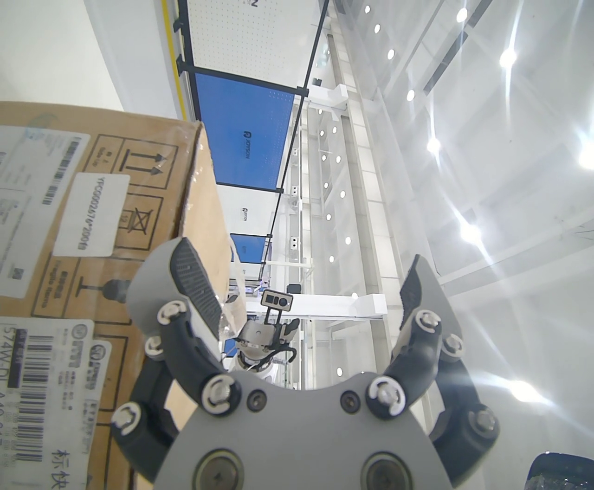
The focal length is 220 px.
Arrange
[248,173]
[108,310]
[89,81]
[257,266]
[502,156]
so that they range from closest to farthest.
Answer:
[108,310] < [89,81] < [248,173] < [502,156] < [257,266]

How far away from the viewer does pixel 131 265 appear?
0.11 metres

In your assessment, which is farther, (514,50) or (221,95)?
(514,50)

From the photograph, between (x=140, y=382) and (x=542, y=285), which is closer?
(x=140, y=382)

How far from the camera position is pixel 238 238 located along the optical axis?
4.27 m

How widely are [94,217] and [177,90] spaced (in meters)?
2.48

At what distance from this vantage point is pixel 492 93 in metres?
3.72

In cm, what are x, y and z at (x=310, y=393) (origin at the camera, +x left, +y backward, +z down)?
(-0.2, -6.1, 4.2)

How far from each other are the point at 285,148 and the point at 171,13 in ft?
4.89

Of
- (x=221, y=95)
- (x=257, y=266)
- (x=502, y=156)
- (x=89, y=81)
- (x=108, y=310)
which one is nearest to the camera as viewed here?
(x=108, y=310)

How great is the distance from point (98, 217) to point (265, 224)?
382.5 centimetres

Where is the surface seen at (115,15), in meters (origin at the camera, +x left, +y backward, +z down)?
(0.972, -0.994, -1.178)

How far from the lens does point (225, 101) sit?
210.9 cm

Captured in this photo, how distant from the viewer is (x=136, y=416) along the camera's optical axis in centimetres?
6.1

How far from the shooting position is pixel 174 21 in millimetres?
1583

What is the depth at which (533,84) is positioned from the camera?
3.10 meters

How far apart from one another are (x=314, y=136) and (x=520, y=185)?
6.78 metres

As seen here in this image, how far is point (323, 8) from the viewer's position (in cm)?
156.8

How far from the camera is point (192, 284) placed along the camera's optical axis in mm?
94

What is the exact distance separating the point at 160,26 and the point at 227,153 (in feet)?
4.24

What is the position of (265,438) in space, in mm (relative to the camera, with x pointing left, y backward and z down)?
(10, -52, 48)

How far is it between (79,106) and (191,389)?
0.19 meters

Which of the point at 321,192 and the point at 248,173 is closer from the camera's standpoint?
the point at 248,173
